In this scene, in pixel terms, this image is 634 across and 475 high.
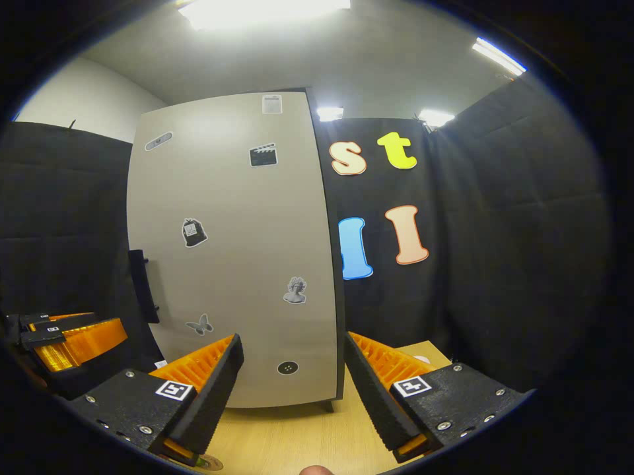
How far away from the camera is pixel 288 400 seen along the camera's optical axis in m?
0.33

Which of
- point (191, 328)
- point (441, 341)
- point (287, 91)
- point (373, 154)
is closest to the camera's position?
point (191, 328)

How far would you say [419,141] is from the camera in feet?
3.46

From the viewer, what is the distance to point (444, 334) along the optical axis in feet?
2.73

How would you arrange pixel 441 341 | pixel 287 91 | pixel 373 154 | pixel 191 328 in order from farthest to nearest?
pixel 373 154 → pixel 441 341 → pixel 287 91 → pixel 191 328

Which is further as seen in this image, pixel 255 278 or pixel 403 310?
pixel 403 310

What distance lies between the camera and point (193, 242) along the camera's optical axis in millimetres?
294

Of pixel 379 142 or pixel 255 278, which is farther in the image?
pixel 379 142

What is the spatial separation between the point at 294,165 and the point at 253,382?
484mm

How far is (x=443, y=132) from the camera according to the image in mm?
929

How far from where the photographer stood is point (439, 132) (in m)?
0.96

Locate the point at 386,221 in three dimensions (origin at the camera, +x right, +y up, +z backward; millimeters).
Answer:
(331, 88, -968)

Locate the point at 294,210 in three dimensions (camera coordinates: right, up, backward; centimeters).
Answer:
(-3.7, 5.0, -34.2)

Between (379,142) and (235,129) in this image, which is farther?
(379,142)

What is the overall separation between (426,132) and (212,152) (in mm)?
1315

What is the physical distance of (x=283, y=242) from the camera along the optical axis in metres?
0.34

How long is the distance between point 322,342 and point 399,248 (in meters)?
0.71

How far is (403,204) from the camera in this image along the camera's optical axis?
977mm

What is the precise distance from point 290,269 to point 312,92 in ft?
1.39

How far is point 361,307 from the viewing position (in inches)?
35.16

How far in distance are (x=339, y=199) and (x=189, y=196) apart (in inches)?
31.38

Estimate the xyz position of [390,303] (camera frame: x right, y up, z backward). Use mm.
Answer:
(345, -339, -885)

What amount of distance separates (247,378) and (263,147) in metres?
0.50
